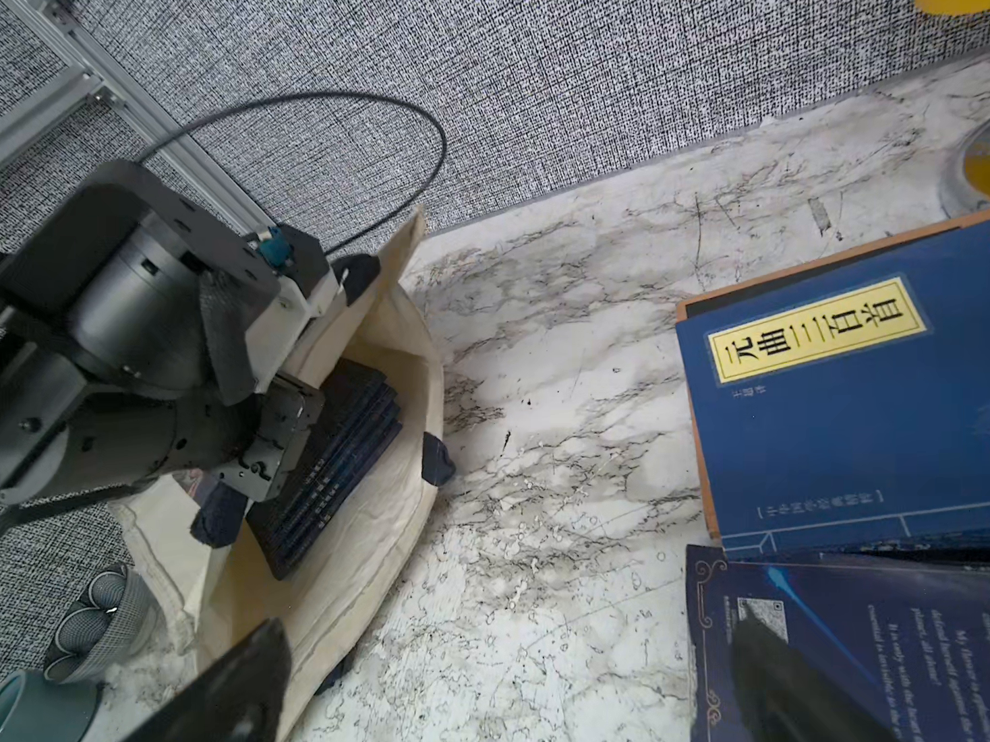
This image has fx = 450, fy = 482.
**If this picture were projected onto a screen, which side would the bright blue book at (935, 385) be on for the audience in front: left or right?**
Right.

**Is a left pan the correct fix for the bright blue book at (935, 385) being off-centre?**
No.

